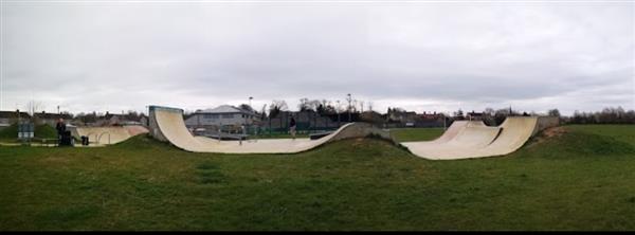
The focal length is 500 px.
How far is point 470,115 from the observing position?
33062 mm

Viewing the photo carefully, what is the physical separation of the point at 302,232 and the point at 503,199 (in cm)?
383

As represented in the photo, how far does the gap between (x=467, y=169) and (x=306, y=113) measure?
51705 millimetres

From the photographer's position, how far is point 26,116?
53.0 metres

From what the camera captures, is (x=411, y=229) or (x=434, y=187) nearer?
(x=411, y=229)

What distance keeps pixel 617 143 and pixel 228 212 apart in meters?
15.8

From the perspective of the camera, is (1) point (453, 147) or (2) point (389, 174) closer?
(2) point (389, 174)

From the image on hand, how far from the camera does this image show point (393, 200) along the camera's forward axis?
26.9ft

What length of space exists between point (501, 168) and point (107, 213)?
9555 mm

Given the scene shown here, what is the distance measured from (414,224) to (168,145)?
12051 millimetres

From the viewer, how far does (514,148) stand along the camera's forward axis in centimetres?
1788

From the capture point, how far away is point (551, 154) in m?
16.1

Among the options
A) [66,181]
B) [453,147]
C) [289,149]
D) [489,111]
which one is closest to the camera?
[66,181]

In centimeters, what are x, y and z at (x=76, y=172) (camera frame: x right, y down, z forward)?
(-487, 110, 1013)

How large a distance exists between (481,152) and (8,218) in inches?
588

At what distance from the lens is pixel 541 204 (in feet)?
25.7

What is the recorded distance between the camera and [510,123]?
21.9m

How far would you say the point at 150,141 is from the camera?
16.8 m

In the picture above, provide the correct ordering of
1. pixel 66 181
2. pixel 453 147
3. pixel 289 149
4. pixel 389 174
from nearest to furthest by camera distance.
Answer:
1. pixel 66 181
2. pixel 389 174
3. pixel 289 149
4. pixel 453 147

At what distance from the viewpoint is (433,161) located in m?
14.1

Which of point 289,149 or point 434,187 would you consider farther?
point 289,149

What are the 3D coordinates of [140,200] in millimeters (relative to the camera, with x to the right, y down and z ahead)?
(-2829, 1326, 8000)

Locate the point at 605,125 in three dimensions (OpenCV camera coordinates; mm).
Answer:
(33965, 935, 59031)
